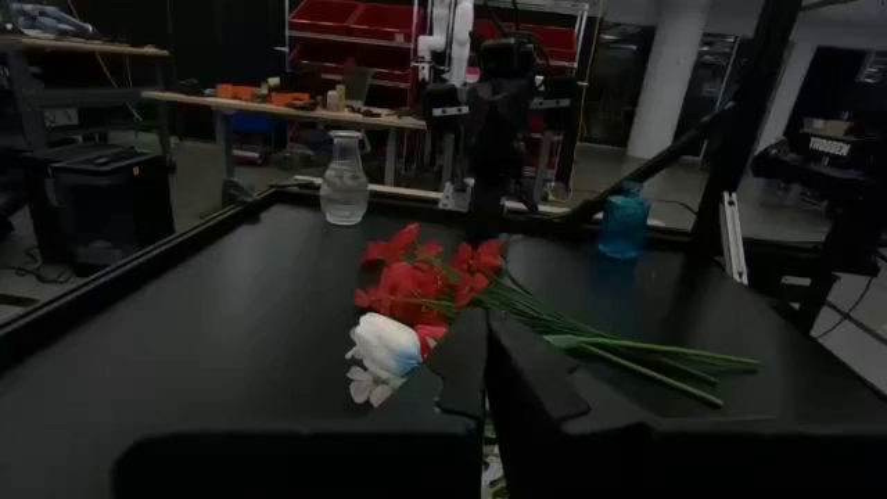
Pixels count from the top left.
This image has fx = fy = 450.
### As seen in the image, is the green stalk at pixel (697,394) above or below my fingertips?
Below.

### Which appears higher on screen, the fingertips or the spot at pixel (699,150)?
The spot at pixel (699,150).

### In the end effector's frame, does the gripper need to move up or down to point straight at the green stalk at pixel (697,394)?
Down.

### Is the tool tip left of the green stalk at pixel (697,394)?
Yes.

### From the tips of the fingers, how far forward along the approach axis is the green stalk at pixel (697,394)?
8.7in.

